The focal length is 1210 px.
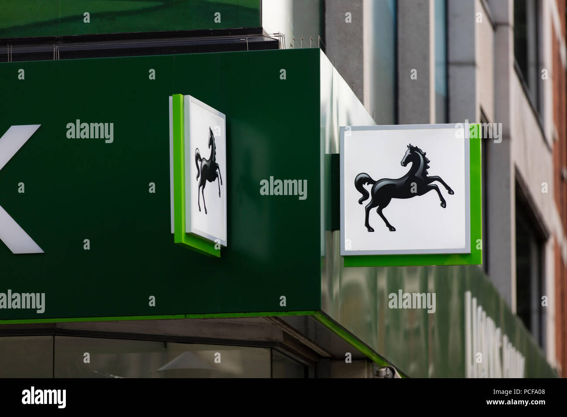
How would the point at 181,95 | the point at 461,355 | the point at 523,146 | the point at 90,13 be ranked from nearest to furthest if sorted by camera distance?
the point at 181,95 < the point at 90,13 < the point at 461,355 < the point at 523,146

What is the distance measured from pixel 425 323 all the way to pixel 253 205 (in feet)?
22.8

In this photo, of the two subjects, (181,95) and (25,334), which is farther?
(25,334)

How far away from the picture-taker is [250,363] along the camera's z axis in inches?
571

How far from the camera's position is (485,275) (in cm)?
2356

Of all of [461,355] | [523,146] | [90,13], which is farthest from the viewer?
[523,146]

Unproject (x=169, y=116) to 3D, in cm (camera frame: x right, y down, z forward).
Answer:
(-103, -84, 1101)

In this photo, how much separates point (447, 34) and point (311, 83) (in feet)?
35.8

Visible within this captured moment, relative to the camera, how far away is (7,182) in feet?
40.3

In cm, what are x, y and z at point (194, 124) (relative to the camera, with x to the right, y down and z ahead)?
(-82, -77, 1113)

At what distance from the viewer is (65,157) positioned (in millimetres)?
12219

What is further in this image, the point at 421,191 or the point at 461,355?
the point at 461,355

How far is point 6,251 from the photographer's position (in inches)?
478

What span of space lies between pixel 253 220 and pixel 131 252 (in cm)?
126

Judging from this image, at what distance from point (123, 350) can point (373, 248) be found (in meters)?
3.60

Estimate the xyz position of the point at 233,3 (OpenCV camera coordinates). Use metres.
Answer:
(-0.54, -2.19, 12.93)

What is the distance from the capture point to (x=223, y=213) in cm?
1169

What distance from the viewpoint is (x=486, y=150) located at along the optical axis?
85.9 feet

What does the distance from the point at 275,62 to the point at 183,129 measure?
5.22 feet

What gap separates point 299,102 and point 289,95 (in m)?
0.14

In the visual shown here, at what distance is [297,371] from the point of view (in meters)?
15.5

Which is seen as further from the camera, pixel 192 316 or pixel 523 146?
pixel 523 146
